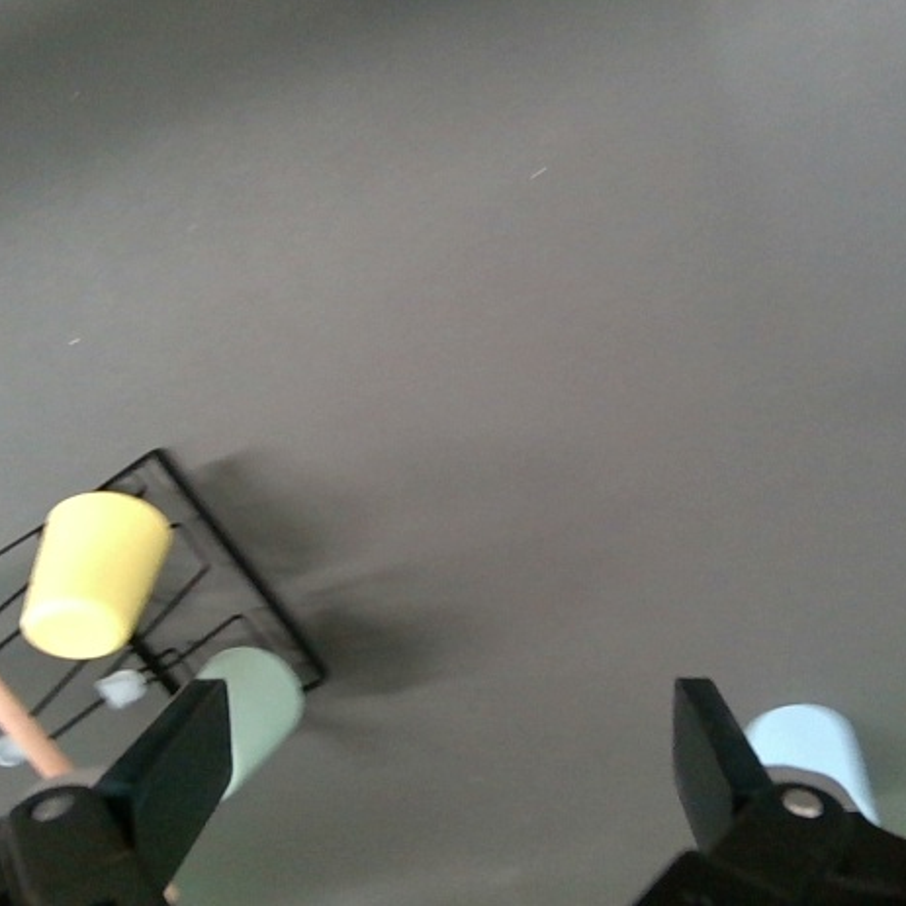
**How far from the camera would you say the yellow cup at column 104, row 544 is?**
approximately 458 mm

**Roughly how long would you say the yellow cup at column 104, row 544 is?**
approximately 103 mm

